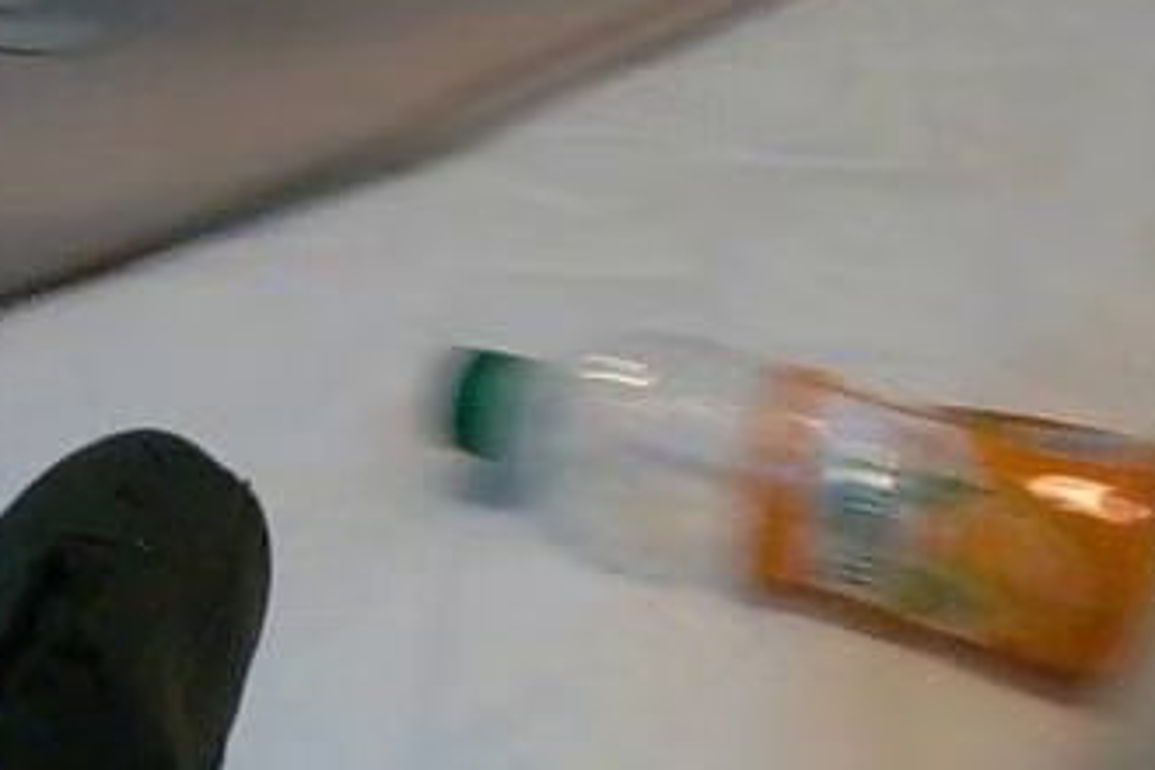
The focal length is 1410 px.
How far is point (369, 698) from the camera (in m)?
0.33
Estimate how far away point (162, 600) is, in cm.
8.0
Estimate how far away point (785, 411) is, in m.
0.36
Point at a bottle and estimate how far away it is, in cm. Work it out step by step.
Location: (995, 537)
Edges: (788, 601), (838, 379)
Apparent size = √((838 - 788)² + (601 - 379)²) = 228 px
Physical size ≈ 5.7 cm
Depth = focal length × physical size / apparent size = 1410 × 5.7 / 228 = 35.2 cm
